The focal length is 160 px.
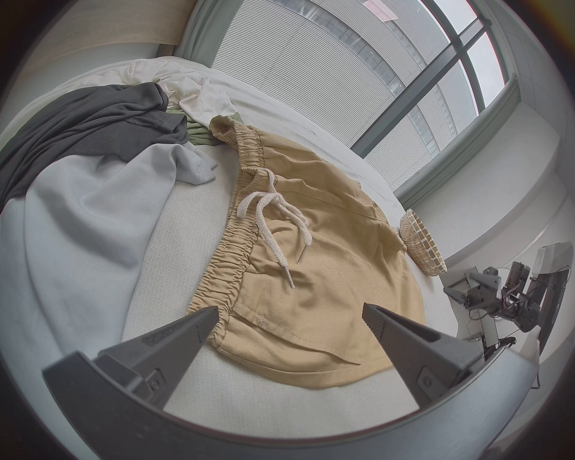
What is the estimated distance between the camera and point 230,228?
13.8cm

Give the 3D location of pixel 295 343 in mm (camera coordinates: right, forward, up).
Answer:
(7, 106, -89)

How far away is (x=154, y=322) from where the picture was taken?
2.90 inches

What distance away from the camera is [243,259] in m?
0.13

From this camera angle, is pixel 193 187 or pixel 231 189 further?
pixel 231 189

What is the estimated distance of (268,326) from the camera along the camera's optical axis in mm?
105

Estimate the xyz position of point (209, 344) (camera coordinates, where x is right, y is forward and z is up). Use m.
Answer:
(-0.053, 0.084, -0.079)

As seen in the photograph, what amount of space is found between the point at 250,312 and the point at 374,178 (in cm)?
100.2

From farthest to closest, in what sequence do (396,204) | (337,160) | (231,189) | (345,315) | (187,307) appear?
(396,204)
(337,160)
(231,189)
(345,315)
(187,307)

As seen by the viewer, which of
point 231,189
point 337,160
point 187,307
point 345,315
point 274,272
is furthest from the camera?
point 337,160

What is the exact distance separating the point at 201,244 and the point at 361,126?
1534 millimetres

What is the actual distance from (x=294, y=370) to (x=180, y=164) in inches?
8.16

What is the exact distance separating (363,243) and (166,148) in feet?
0.99

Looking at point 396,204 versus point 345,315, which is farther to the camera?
point 396,204

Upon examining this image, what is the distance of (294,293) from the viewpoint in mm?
134

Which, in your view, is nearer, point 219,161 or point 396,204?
point 219,161

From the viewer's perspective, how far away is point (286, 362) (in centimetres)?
9.2

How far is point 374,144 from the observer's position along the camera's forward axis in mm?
1135

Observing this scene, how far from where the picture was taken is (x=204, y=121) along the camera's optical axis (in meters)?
0.19

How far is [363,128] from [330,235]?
4.658 feet

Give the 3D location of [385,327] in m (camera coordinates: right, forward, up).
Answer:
(0.054, 0.067, -0.053)

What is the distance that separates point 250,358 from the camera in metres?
0.09

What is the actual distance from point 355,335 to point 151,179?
26.7 centimetres
